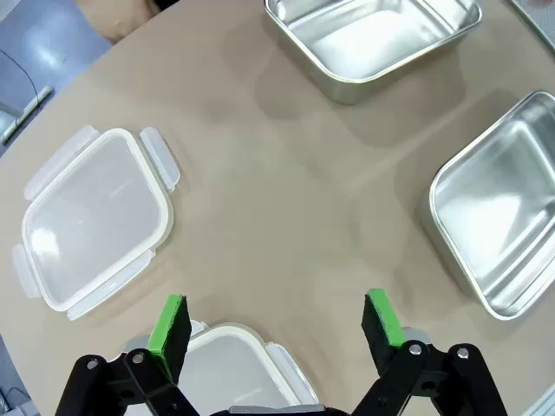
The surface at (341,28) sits 27cm from the camera.
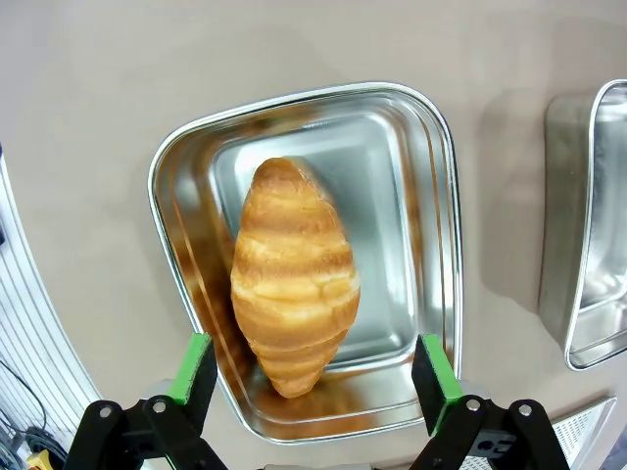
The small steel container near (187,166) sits 17cm from the camera.
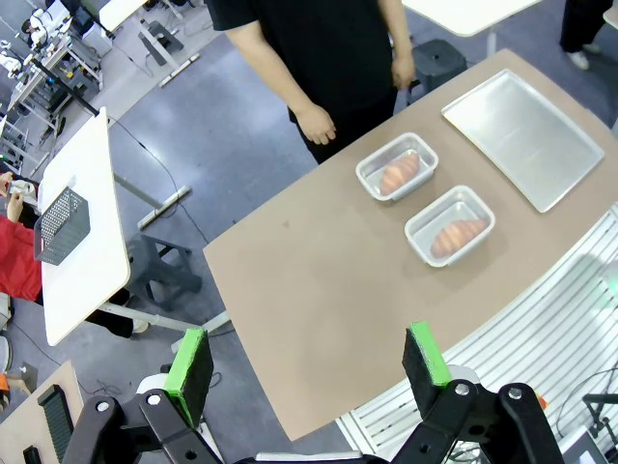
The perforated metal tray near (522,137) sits 81cm from the camera.
